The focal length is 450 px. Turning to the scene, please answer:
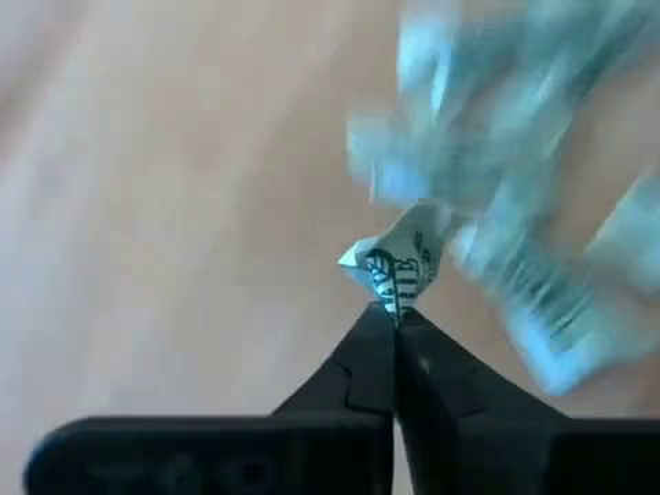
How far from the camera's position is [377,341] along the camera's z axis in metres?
0.083

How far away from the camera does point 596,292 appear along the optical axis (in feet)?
0.428

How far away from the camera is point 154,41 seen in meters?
0.166

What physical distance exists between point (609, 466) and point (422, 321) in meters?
0.061

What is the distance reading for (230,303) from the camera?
16.2cm

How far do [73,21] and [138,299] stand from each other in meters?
0.109

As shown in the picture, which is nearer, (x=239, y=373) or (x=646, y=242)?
(x=646, y=242)

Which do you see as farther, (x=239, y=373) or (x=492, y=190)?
(x=239, y=373)

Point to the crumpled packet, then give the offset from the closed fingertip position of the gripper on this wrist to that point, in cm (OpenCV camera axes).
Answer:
(393,299), offset (-0.1, -0.8, -0.5)

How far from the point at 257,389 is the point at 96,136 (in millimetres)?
113

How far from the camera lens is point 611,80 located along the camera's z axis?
12.7 cm

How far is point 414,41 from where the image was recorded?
0.139 m

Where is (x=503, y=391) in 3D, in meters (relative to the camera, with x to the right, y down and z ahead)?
(0.026, 0.021, 0.064)

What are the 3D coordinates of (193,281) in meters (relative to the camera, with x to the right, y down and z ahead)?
(-0.050, 0.012, 0.166)

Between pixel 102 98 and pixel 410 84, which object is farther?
pixel 102 98

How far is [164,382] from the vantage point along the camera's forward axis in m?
0.170

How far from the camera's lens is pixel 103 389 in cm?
17.7
